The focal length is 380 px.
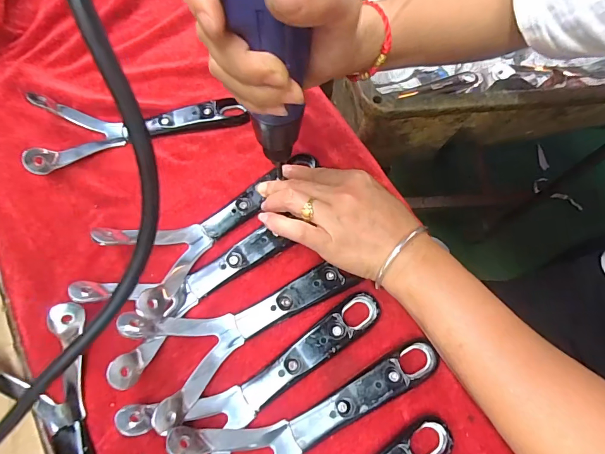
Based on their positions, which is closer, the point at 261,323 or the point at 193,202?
the point at 261,323

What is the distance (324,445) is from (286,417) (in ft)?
0.110

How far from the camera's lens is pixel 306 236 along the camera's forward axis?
0.861 feet

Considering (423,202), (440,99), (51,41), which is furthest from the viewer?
(423,202)

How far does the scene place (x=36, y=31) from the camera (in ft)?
1.329

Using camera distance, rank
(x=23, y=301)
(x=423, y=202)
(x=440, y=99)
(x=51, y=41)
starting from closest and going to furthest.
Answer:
1. (x=23, y=301)
2. (x=440, y=99)
3. (x=51, y=41)
4. (x=423, y=202)

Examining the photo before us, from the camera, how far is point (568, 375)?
0.225 m

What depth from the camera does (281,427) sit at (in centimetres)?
27.5

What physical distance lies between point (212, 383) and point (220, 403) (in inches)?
0.62

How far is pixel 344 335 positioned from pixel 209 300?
112 mm

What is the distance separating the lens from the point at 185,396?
10.82 inches

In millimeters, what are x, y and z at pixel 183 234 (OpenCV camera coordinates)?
(-104, 6, 329)

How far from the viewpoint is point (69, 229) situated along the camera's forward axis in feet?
1.075

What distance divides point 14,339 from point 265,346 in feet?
0.636

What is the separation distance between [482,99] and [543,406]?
0.268 meters

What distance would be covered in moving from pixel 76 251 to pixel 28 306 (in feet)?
0.175

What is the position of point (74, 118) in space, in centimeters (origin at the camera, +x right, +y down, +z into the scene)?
(-22.0, -10.4, 36.4)

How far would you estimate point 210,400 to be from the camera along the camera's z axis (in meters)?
0.278

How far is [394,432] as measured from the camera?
0.279m

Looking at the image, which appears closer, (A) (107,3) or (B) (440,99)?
(B) (440,99)

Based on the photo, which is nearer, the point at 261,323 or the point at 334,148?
the point at 261,323

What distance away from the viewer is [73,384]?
0.282 m

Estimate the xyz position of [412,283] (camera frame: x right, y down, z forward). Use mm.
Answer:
(79, 41, 272)
